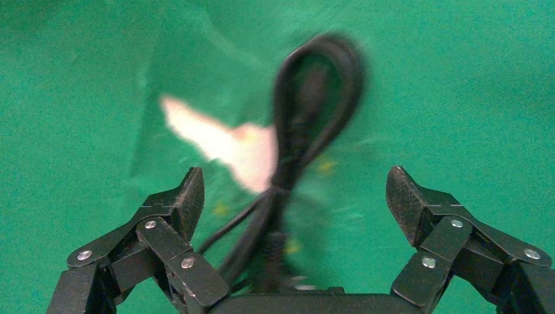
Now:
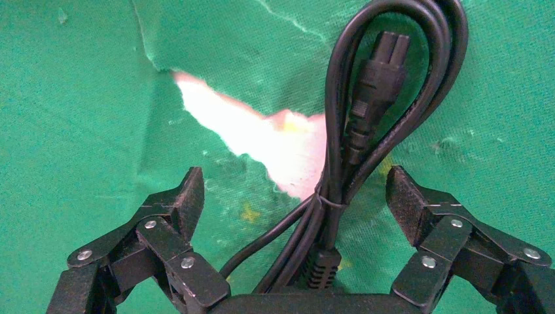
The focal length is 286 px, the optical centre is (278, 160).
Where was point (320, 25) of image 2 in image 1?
[268, 60]
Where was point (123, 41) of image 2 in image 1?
[121, 73]
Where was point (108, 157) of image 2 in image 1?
[103, 165]
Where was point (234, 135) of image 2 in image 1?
[208, 143]
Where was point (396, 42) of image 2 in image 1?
[318, 74]
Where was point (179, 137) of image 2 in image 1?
[164, 147]
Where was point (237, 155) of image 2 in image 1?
[211, 159]
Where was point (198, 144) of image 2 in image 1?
[180, 152]
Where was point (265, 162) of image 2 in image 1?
[232, 164]
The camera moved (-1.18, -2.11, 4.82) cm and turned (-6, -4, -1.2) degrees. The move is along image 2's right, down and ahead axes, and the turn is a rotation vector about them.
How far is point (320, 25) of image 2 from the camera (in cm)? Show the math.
In image 1: (268, 60)
Lens distortion: small
Without the rotation = (268, 60) rotated by (6, 4, 1.2) degrees = (291, 25)
Disparity in x = 291 - 320 = -29 px
Pixels from centre = 291 - 278 = 13 px
Depth = (focal length * move right - pixels from centre * move ahead) / disparity = (286 * (-1.18) - 13 * 4.82) / (-29) = (-337.48 - 62.66) / (-29) = -400.14 / (-29) = 13.8 cm
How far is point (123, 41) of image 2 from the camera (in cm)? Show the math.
In image 1: (121, 73)
Lens distortion: small
Without the rotation = (121, 73) rotated by (6, 4, 1.2) degrees = (143, 40)
Disparity in x = 143 - 123 = 20 px
Pixels from centre = 143 - 278 = -135 px
Depth = (focal length * move right - pixels from centre * move ahead) / disparity = (286 * (-1.18) - (-135) * 4.82) / 20 = (-337.48 - (-650.7)) / 20 = 313.22 / 20 = 15.7 cm
